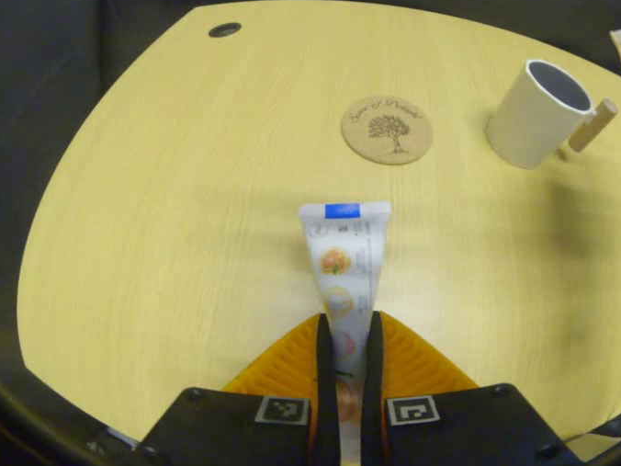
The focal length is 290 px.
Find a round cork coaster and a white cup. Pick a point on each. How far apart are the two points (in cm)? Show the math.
Round cork coaster: pixel (384, 121), depth ≈ 29.9 cm
White cup: pixel (544, 109), depth ≈ 21.8 cm
Gap across the image ≈ 14.2 cm
Depth gap = 29.9 - 21.8 = 8.1 cm
Total distance = √(gap across the image² + depth gap²) = √(14.2² + 8.1²) = 16.3 cm
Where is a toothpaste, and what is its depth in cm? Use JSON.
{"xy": [344, 227], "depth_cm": 11.3}
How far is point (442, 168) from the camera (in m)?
0.278
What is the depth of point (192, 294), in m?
0.201
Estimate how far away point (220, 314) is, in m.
0.196
